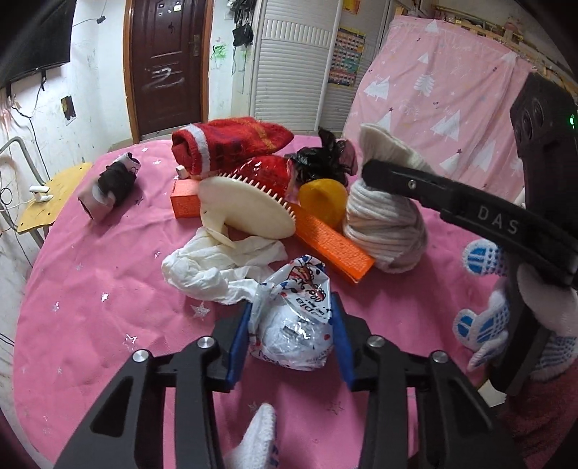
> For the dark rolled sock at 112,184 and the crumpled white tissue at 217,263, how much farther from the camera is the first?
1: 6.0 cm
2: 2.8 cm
2
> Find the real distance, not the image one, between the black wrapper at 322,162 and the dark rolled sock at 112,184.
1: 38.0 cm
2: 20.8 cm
2
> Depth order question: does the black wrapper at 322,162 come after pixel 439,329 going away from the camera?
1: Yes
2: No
1
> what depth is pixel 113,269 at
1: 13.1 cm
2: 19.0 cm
1
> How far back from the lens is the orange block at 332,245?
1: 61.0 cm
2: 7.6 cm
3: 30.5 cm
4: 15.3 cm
4
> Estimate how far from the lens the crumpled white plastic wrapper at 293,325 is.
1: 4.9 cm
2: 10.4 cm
2
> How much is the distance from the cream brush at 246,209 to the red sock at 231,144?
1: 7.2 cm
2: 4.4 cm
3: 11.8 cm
2
